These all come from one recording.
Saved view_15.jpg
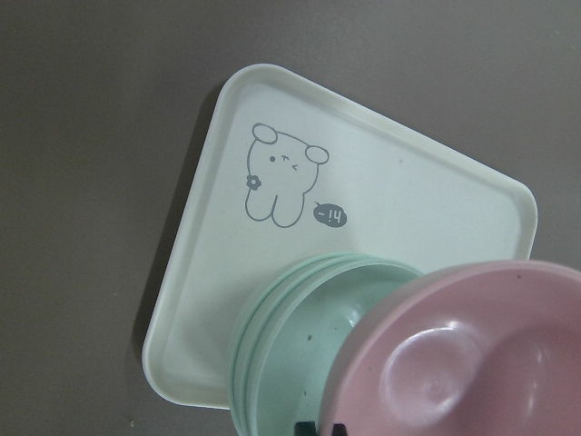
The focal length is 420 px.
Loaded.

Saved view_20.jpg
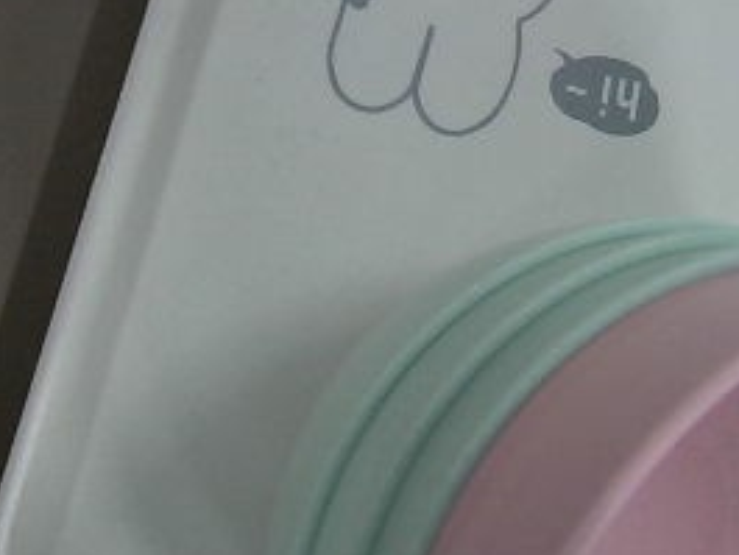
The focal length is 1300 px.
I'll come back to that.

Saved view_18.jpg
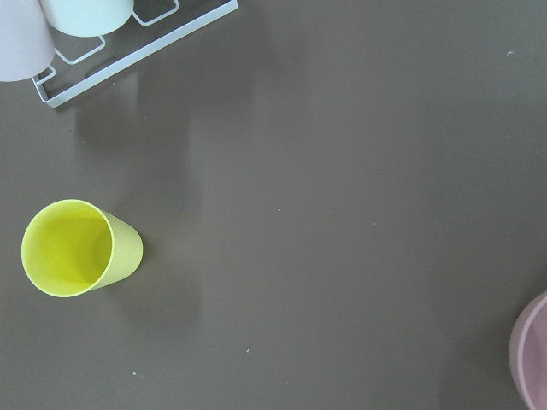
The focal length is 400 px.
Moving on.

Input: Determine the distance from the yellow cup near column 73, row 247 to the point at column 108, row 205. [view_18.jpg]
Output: 5.5 cm
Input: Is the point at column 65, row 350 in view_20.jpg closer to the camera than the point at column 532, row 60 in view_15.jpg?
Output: yep
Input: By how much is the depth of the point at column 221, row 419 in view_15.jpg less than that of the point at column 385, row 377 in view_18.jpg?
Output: 6.9 cm
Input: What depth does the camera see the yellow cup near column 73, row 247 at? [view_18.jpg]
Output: 35.9 cm
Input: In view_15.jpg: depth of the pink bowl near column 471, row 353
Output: 21.2 cm
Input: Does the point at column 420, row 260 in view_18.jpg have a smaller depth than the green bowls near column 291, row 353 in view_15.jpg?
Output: nope
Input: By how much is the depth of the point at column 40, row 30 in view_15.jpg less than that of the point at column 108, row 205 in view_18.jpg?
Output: 17.1 cm
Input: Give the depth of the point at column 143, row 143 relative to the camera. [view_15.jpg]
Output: 24.9 cm
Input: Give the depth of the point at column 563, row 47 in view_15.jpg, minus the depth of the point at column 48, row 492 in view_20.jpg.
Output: 15.5 cm
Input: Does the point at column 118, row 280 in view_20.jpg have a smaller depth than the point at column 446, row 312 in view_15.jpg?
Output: nope
